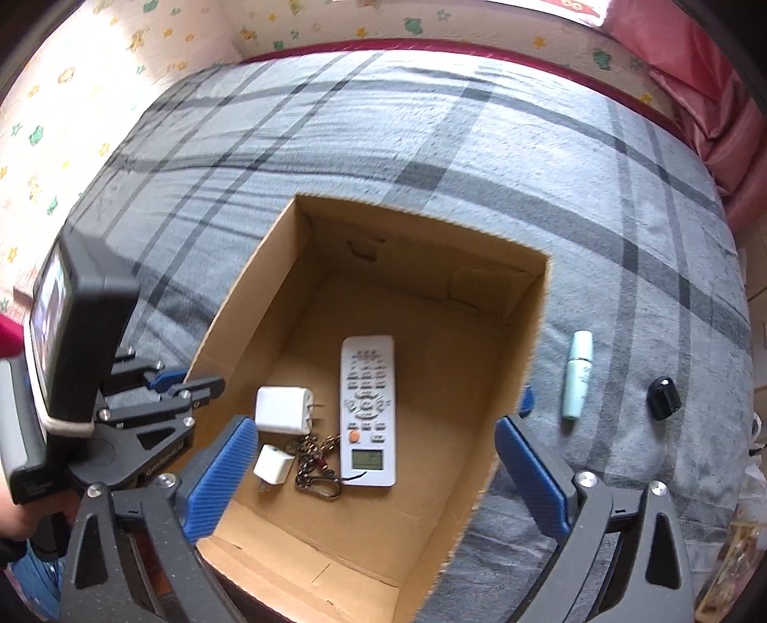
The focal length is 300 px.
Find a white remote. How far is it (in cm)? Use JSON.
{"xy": [368, 431], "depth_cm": 24.0}
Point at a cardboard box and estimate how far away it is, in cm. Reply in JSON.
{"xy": [336, 269], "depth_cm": 31.5}
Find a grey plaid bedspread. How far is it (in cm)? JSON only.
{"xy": [502, 148], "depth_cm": 35.9}
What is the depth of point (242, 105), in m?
0.559
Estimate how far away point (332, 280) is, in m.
0.315
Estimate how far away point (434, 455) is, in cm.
24.1
